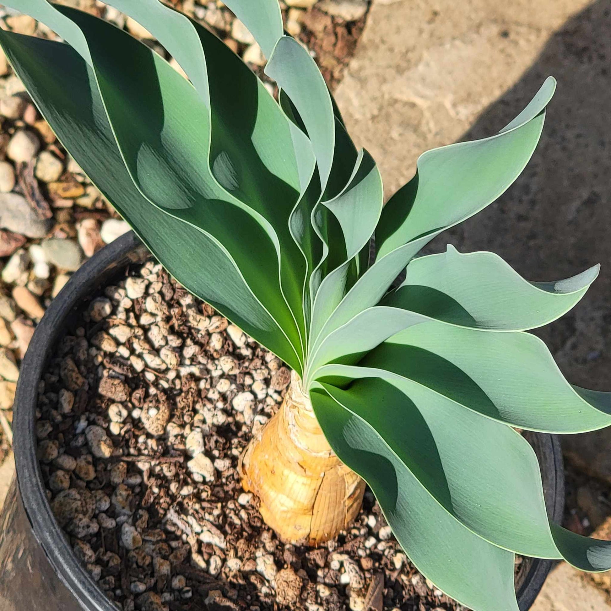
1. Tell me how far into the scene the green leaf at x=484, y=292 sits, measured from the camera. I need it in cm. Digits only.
41.5
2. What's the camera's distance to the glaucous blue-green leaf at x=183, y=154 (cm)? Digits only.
45.5
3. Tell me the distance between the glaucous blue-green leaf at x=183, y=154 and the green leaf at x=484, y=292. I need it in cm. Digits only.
14.5
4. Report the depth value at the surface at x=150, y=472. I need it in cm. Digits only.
60.9
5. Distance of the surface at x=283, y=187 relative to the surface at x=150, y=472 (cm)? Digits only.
21.9
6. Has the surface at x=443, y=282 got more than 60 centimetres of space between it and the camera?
no
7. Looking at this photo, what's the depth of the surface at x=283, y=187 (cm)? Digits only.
47.3
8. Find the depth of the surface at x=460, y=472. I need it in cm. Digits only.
43.1
